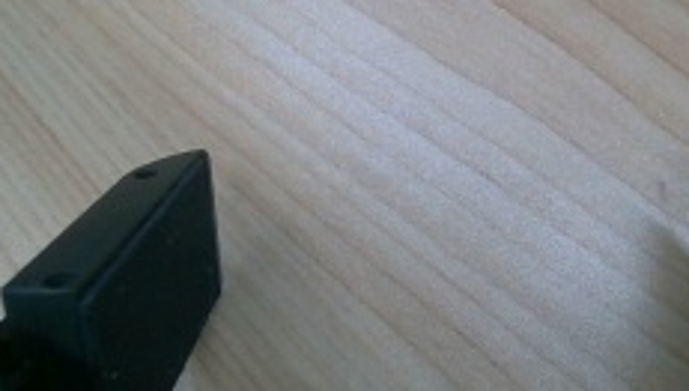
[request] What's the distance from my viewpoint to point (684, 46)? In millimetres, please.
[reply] about 119 mm
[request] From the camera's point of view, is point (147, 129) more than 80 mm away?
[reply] yes
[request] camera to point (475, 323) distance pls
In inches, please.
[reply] about 4.0 in
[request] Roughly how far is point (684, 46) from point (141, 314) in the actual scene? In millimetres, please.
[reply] about 108 mm
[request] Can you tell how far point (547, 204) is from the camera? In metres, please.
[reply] about 0.108 m
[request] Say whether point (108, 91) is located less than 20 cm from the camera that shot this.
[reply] yes
